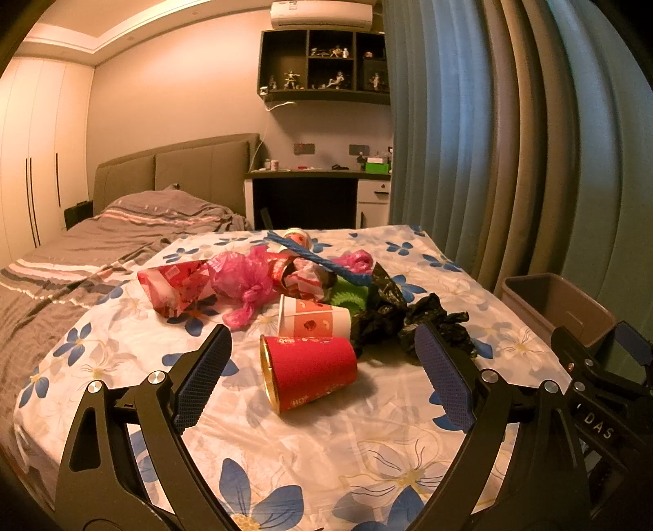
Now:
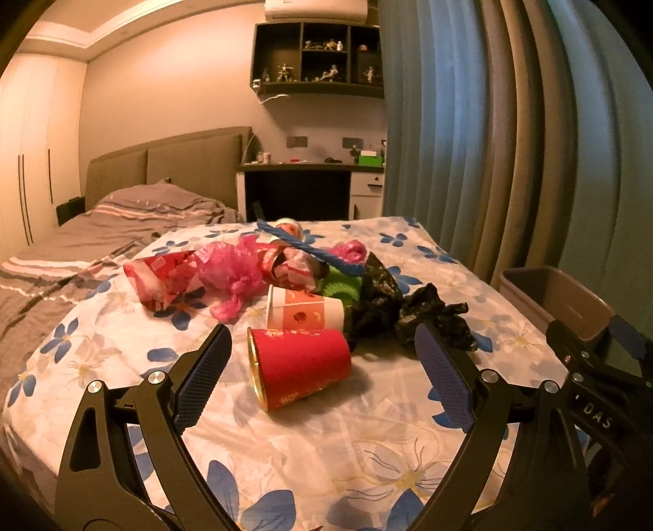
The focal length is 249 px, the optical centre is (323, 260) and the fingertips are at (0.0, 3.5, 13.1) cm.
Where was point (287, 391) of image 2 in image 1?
[298, 395]
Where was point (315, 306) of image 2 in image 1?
[324, 315]
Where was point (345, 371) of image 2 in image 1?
[351, 376]
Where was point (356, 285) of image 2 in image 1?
[362, 295]
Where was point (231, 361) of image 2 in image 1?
[242, 365]
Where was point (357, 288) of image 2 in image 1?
[364, 297]
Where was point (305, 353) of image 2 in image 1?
[314, 359]
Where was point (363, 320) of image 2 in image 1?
[368, 328]
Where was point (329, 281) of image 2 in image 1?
[337, 290]
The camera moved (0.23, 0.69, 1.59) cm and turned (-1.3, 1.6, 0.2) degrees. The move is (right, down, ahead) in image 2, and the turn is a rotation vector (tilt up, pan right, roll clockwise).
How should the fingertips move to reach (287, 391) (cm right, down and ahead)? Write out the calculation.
Match in image 1: (298, 395)
Lens distortion: too large to triangulate
Depth ≈ 18.0 cm
Right of the camera ≈ -2.9 cm
Down from the camera ≈ 10.6 cm
From the fingertips = (right, down, depth) - fingertips = (-2.9, 10.6, 18.0) - (0.0, 3.5, 13.1) = (-2.9, 7.1, 4.9) cm
Would the fingertips close on that exact spot? no
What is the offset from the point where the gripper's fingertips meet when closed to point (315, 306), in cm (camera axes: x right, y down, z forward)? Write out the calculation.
Match in image 1: (324, 315)
Lens distortion: small
With the camera's turn undone = (324, 315) rotated by (1.3, -1.6, -0.2) degrees = (317, 309)
Shift in y = 309 - 306 = 3 px, too small to triangulate
Depth ≈ 25.9 cm
Right of the camera = (x - centre x) * depth / focal length = (315 - 323) * 25.9 / 249 = -0.8 cm
Down from the camera = (y - centre y) * depth / focal length = (306 - 260) * 25.9 / 249 = 4.8 cm
From the fingertips = (right, down, depth) - fingertips = (-0.8, 4.8, 25.9) - (0.0, 3.5, 13.1) = (-0.8, 1.3, 12.8) cm
Would the fingertips close on that exact spot? no
